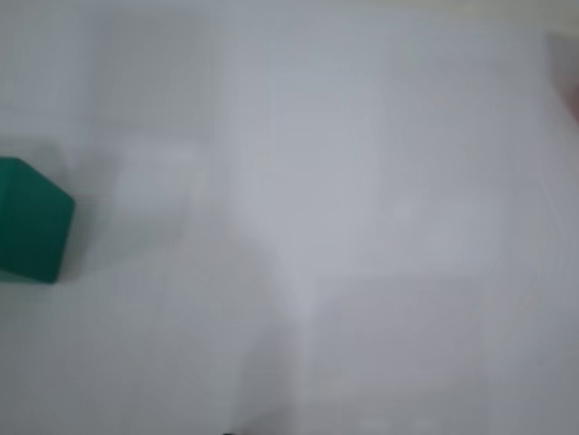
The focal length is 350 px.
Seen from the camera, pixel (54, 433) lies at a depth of 117 millimeters.
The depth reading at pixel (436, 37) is 191 millimeters.
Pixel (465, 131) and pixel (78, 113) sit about 179 millimeters from each other.
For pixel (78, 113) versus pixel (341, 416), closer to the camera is pixel (341, 416).
